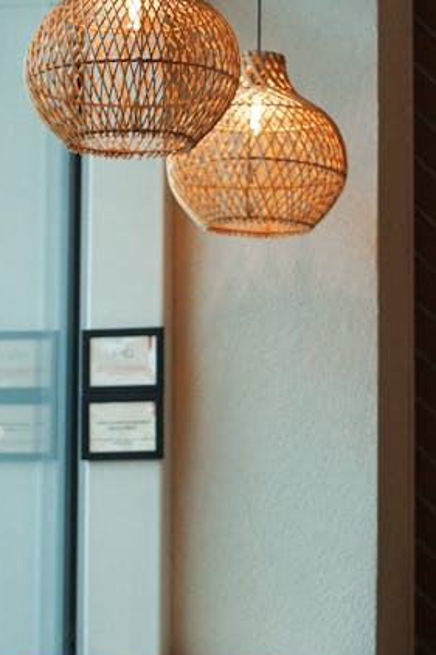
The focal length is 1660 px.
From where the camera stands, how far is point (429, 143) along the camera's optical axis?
5.12m

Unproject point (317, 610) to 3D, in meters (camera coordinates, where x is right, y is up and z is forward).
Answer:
(0.27, -0.76, 4.45)

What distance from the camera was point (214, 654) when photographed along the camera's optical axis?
4508mm

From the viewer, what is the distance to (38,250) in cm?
448

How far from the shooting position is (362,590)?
4.42 m

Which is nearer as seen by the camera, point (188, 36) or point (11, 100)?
point (188, 36)

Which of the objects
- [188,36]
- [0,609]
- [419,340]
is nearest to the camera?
[188,36]

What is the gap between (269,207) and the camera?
3.93m

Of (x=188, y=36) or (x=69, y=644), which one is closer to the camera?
(x=188, y=36)

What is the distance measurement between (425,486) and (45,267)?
1316mm

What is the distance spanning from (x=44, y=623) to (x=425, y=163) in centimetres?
184

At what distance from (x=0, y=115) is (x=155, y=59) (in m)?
1.08

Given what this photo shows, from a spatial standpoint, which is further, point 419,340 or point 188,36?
point 419,340

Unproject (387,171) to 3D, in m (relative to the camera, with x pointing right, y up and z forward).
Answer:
(0.47, 0.44, 4.67)

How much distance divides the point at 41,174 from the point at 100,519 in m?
0.96

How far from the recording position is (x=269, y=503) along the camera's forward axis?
453 cm

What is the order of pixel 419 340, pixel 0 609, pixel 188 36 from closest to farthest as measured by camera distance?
pixel 188 36, pixel 0 609, pixel 419 340

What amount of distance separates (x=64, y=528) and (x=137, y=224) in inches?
34.7

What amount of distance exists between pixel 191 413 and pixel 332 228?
0.65 metres

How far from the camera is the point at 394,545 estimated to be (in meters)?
4.61

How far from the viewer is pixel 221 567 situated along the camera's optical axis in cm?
456

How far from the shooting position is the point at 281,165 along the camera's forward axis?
3887 millimetres

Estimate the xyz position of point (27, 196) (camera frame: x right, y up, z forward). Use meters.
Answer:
(-0.51, 0.35, 4.44)
